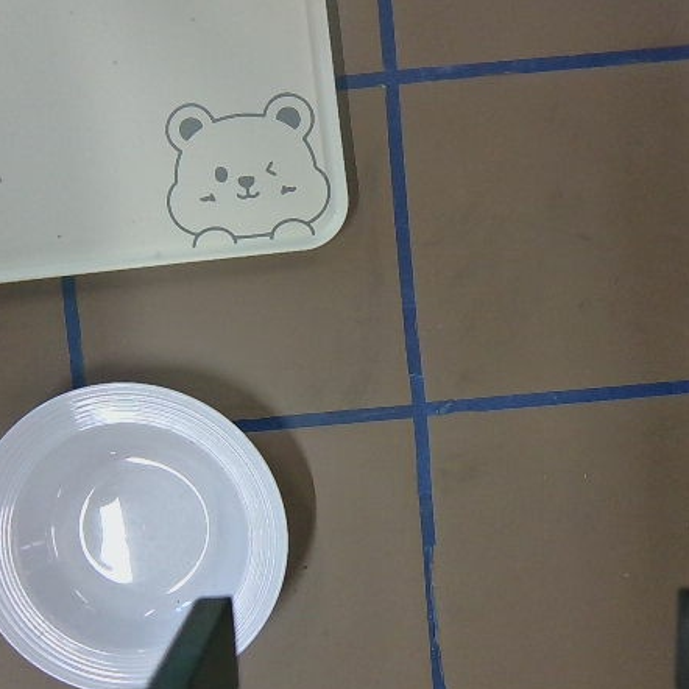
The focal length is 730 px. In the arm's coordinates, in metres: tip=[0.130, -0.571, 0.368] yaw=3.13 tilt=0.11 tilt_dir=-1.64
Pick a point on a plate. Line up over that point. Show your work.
Plate: pixel (127, 535)
Where the gripper would land: (413, 426)
Error right in the image ~ -0.212 m
Error up in the image ~ -0.074 m
Image right, in the arm's axes = (cos(yaw), sin(yaw)) = (cos(3.13), sin(3.13)) = (-1.000, 0.012)
Image up, in the arm's axes = (-sin(yaw), cos(yaw)) = (-0.012, -1.000)
Move = error right * image right + error up * image up = -0.212 * (-1.000, 0.012) + (-0.074) * (-0.012, -1.000) = (0.213, 0.071) m
Target = tip + move = (0.130, -0.571) + (0.213, 0.071) = (0.343, -0.500) m
Length of the move = sqrt(0.213**2 + 0.071**2) = 0.225 m
Lined up before the move (within 0.02 m)? 0.225 >= 0.02, so no
